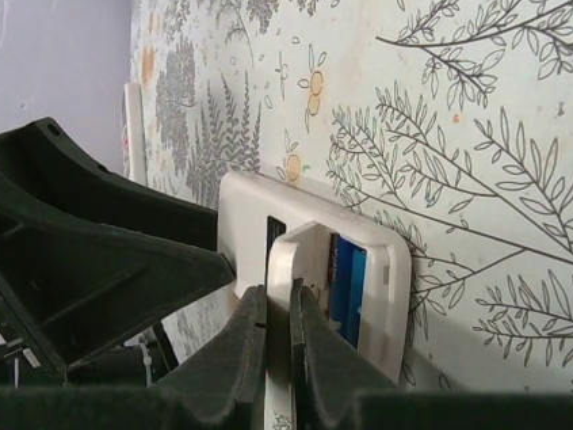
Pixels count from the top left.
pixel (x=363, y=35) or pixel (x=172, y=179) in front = pixel (x=363, y=35)
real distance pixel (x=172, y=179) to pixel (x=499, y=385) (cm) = 35.9
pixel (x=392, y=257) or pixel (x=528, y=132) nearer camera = pixel (x=528, y=132)
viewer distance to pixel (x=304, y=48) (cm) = 20.8
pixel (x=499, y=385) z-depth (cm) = 11.8
